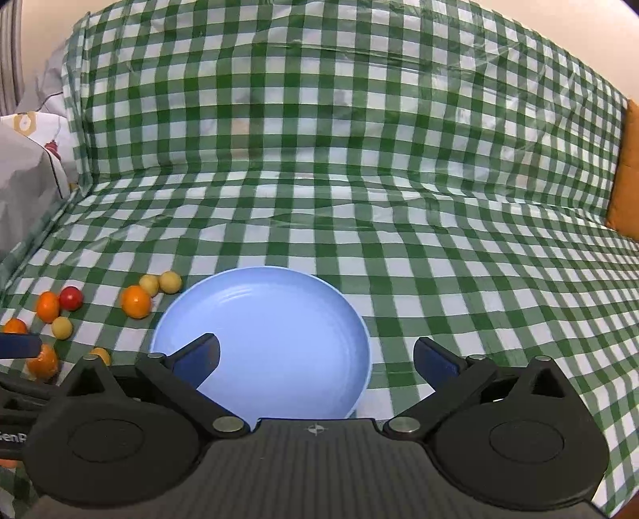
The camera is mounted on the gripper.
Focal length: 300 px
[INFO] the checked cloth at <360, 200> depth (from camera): 47.2 cm
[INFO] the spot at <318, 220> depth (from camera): 42.7 cm
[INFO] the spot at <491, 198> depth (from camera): 54.6 cm
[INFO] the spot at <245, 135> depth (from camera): 49.8 cm
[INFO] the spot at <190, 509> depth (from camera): 3.2 cm
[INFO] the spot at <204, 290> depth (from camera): 29.8 cm
